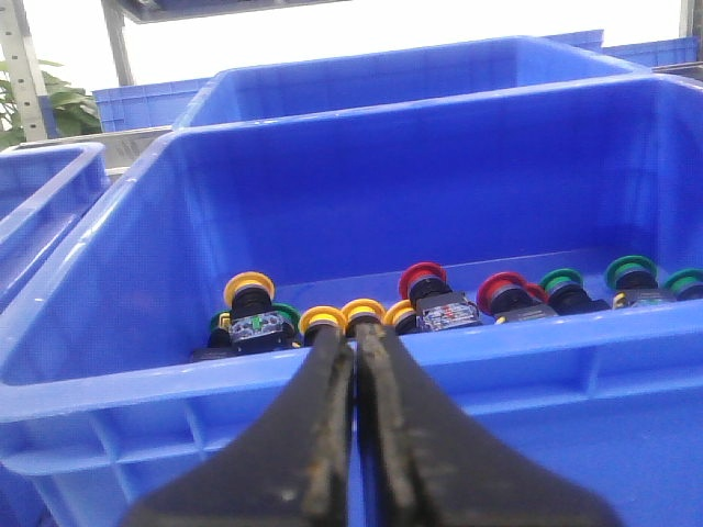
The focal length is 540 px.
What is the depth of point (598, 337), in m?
0.17
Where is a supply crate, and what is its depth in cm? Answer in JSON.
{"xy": [261, 92], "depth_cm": 74.8}
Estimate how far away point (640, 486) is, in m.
0.21
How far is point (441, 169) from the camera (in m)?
0.47
